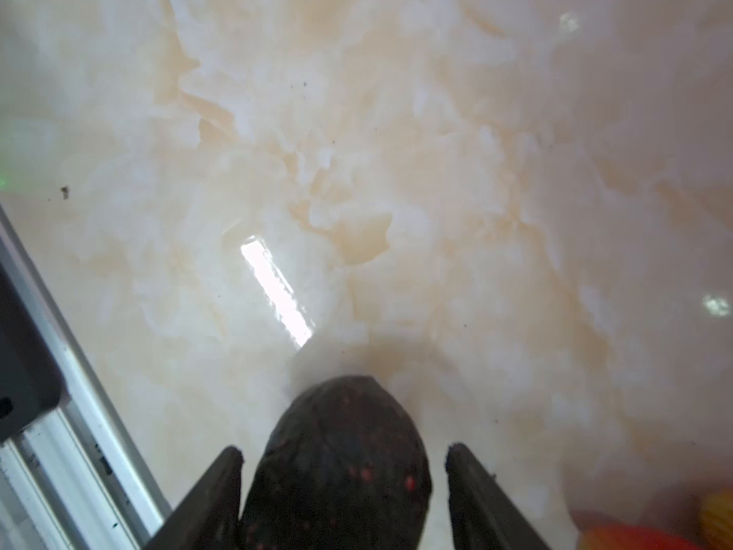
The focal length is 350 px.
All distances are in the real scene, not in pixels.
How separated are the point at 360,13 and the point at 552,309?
0.105 m

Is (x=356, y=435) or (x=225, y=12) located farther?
(x=225, y=12)

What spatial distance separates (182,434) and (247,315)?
5.3 centimetres

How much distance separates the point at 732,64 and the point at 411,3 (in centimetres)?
8.9

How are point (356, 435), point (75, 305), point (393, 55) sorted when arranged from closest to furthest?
point (356, 435) < point (393, 55) < point (75, 305)

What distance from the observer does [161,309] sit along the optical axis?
125 millimetres

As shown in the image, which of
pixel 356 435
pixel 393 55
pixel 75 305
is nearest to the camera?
pixel 356 435

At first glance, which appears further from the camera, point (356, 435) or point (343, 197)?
point (343, 197)

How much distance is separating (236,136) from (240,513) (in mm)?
104

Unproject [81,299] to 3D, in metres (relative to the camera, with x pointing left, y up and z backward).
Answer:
(0.111, -0.009, -0.128)

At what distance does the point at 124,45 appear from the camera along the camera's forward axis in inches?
4.47

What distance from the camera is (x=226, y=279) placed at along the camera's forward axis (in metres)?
0.122

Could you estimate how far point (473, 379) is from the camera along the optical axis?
4.66 inches

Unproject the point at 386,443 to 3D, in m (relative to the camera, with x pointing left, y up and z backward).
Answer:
(-0.004, -0.037, -0.083)

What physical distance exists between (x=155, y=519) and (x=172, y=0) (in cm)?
18.0

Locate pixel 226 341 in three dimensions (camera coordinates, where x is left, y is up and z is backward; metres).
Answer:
(0.052, -0.023, -0.125)

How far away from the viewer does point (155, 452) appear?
0.133 m

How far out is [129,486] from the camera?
0.444ft

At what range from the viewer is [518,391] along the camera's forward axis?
118mm

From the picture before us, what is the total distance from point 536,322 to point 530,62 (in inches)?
2.89

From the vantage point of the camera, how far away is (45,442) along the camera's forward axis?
0.136 meters

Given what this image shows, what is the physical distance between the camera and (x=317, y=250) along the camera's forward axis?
0.117m
